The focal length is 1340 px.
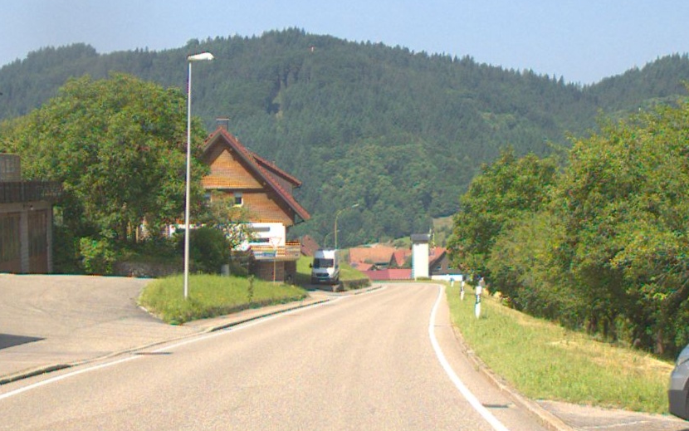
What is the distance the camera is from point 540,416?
1495 cm

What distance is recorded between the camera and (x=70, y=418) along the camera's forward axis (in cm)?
1448

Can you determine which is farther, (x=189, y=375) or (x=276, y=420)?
(x=189, y=375)

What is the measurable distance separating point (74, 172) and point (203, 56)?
114 feet

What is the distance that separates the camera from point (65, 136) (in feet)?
259

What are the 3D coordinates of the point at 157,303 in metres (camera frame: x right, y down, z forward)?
(-6.04, 2.69, 42.99)

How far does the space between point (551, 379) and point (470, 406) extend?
1.81m

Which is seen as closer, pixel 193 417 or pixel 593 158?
pixel 193 417

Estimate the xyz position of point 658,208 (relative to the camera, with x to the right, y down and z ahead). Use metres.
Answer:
(6.54, -0.15, 28.09)

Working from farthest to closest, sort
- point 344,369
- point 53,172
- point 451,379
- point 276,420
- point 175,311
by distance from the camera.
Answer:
1. point 53,172
2. point 175,311
3. point 344,369
4. point 451,379
5. point 276,420

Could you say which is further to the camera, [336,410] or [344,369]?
[344,369]

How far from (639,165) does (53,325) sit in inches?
626

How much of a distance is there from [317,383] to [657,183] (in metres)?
12.1

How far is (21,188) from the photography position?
232 feet

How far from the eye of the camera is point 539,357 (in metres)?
21.8

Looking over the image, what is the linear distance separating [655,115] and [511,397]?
1395 cm

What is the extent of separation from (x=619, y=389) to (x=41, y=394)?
24.6ft

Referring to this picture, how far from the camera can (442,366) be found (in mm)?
22984

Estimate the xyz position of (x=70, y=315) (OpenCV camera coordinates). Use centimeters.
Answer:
(-793, 278, 3862)

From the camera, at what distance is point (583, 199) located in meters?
30.5

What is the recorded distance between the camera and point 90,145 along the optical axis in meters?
77.1

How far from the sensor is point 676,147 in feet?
95.5

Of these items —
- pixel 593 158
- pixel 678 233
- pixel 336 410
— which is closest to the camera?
pixel 336 410
